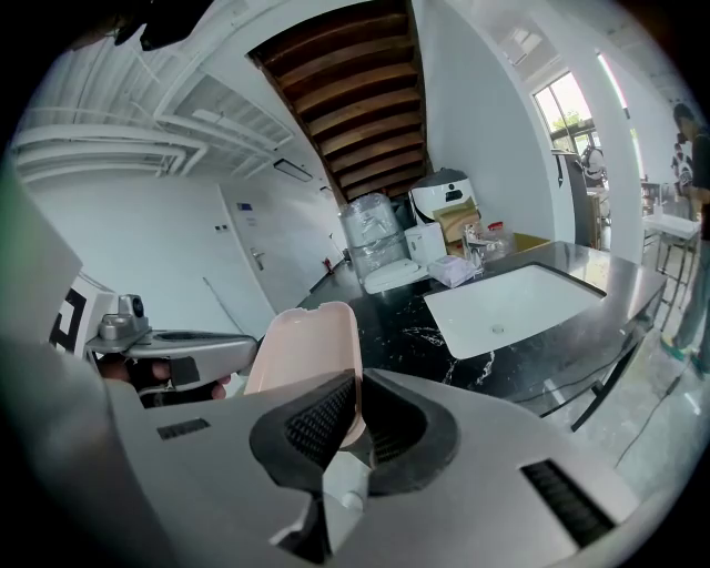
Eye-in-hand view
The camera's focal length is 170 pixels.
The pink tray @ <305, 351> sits 0.14 m from the camera.
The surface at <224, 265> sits 1.61 m from the camera.
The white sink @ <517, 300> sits 0.33 m from the camera.
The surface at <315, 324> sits 0.16 m from the camera.
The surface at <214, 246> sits 1.52 m from the camera.
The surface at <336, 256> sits 5.09 m from the camera.
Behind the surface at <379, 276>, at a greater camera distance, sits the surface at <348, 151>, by 0.47 m.
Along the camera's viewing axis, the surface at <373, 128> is 1.48 m out.
